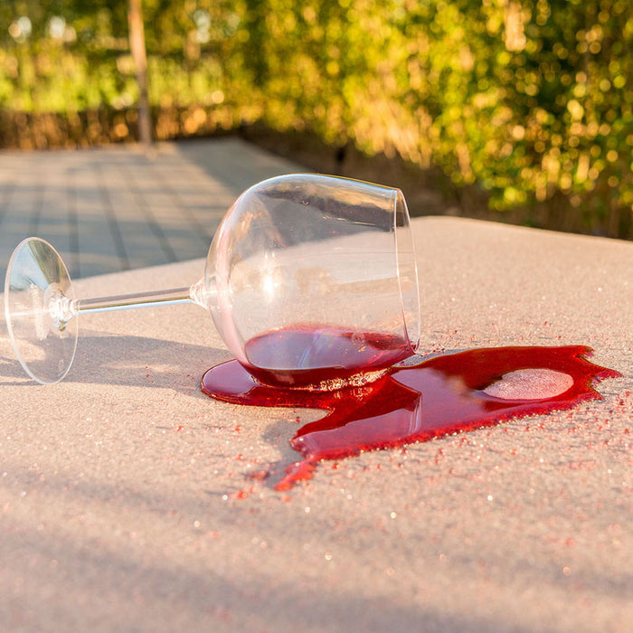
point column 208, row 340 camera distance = 27.3 in
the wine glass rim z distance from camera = 23.0 in
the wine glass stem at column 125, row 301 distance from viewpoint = 25.4 in
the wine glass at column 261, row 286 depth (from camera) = 22.5 in
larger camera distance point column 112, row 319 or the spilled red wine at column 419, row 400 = Point column 112, row 319
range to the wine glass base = 24.7 in
